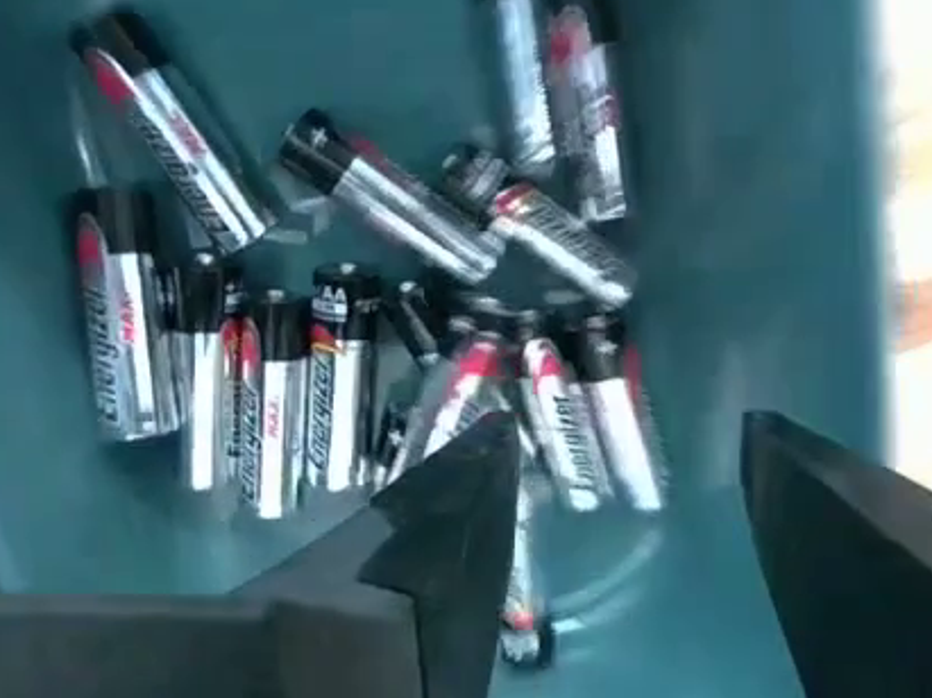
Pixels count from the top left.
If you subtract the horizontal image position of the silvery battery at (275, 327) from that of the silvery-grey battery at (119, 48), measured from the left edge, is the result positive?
no
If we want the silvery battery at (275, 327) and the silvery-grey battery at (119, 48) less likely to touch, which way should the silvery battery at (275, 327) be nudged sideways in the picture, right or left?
right
